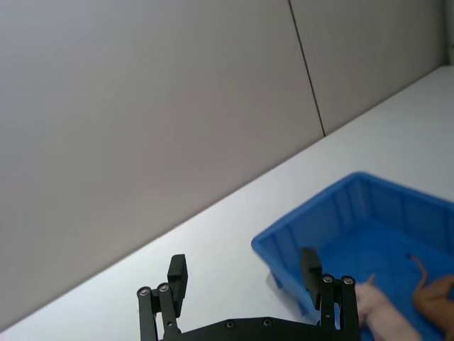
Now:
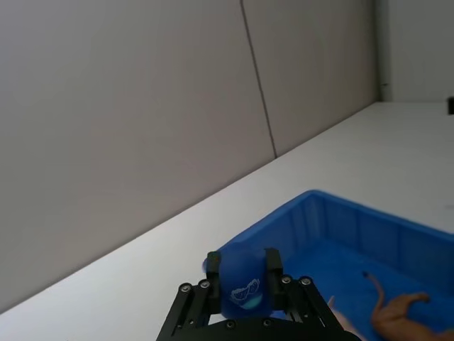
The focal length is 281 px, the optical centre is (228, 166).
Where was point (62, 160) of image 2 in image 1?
[128, 152]
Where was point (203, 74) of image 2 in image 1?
[247, 60]
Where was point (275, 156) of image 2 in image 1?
[324, 134]
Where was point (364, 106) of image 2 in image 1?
[427, 72]
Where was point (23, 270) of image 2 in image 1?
[107, 243]
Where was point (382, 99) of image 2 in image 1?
[449, 63]
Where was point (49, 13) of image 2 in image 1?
[108, 24]
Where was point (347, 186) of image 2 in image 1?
[400, 165]
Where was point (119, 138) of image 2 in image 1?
[174, 129]
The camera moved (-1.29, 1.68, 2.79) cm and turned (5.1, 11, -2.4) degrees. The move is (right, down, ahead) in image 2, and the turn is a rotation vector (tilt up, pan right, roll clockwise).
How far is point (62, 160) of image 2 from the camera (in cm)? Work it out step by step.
In image 1: (128, 152)
Lens distortion: small
Corrected for the turn = (128, 152) rotated by (-5.1, -11, 2.4) degrees = (62, 171)
Parallax in y = 171 - 160 = 11 px
Pixels from centre = 171 - 166 = 5 px
Depth = (focal length * move down - pixels from centre * move ahead) / parallax = (281 * 1.68 - 5 * 2.79) / 11 = (472.08 - 13.95) / 11 = 458.13 / 11 = 41.6 cm
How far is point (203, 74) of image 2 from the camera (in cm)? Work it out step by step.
In image 1: (247, 60)
Lens distortion: small
Corrected for the turn = (247, 60) rotated by (-5.1, -11, 2.4) degrees = (197, 87)
Parallax in y = 87 - 74 = 13 px
Pixels from centre = 87 - 166 = -79 px
Depth = (focal length * move down - pixels from centre * move ahead) / parallax = (281 * 1.68 - (-79) * 2.79) / 13 = (472.08 - (-220.41)) / 13 = 692.49 / 13 = 53.3 cm
